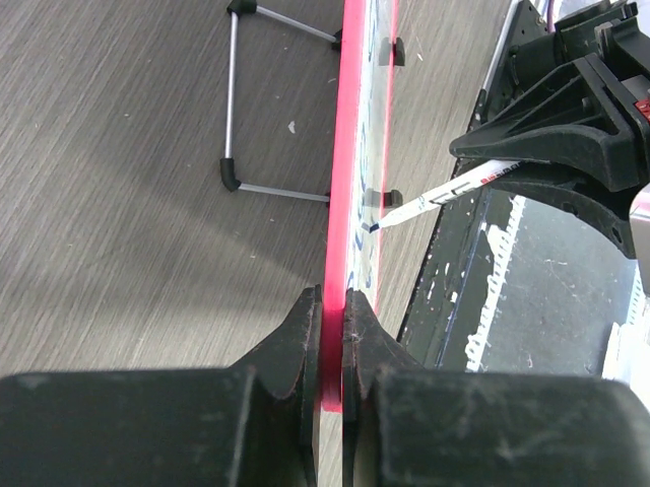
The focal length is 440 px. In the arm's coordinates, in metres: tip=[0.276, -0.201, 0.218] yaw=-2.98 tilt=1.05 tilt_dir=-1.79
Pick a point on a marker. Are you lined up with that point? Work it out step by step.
Marker: pixel (496, 167)
Going straight down, the gripper lands at: (180, 286)
Offset right in the picture ~ 0.119 m
Offset up in the picture ~ 0.066 m
Picture right, in the arm's axes = (cos(yaw), sin(yaw)) = (cos(-2.98), sin(-2.98)) = (-0.987, -0.161)
Picture up, in the arm's axes = (-sin(yaw), cos(yaw)) = (0.161, -0.987)
Move = offset right * picture right + offset up * picture up = 0.119 * (-0.987, -0.161) + 0.066 * (0.161, -0.987) = (-0.107, -0.084) m
Goal = tip + move = (0.276, -0.201) + (-0.107, -0.084) = (0.169, -0.285) m
Length of the move = sqrt((-0.107)**2 + (-0.084)**2) = 0.136 m
Lined up (within 0.02 m)? 0.136 >= 0.02, so no
